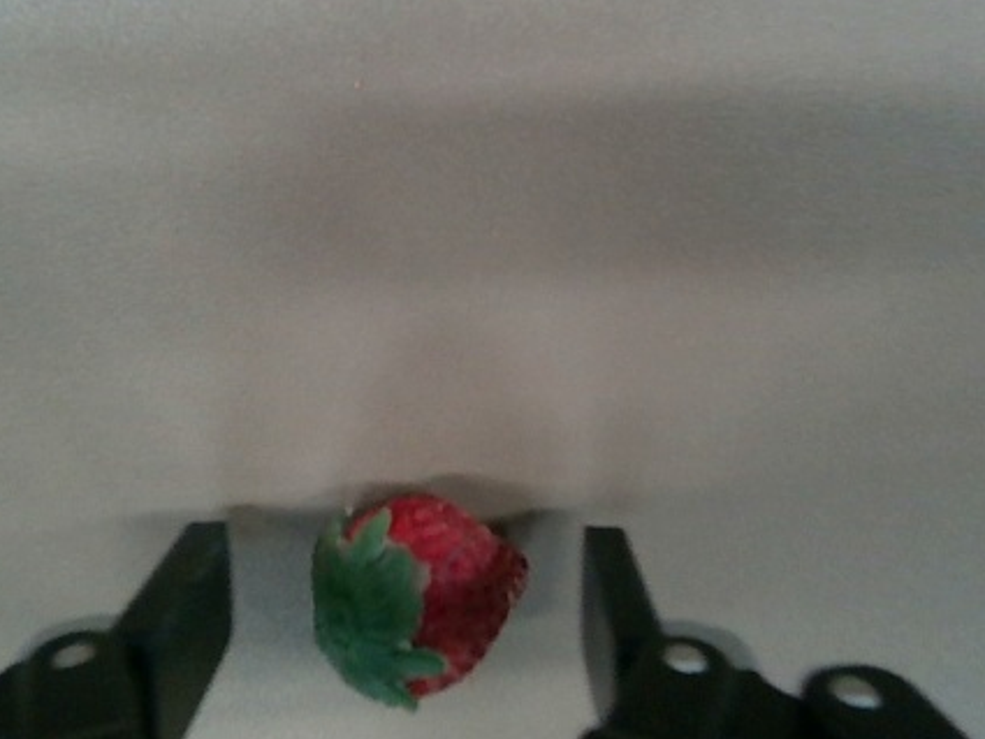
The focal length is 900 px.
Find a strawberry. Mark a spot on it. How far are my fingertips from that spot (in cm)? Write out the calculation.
Where the fingertips would meet: at (412, 568), depth: about 16.4 cm
Strawberry: at (416, 584), depth: about 14.3 cm
Ahead = object depth - fingertip depth = 14.3 - 16.4 = -2.1 cm
Right of the fingertips: about 0.2 cm
Down from the fingertips: about -0.5 cm
Distance = sqrt(ahead^2 + right^2 + down^2) = sqrt((-2.1)^2 + 0.2^2 + (-0.5)^2) = 2.2 cm
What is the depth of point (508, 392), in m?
0.15
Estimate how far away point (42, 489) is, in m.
0.16
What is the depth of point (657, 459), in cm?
15.8
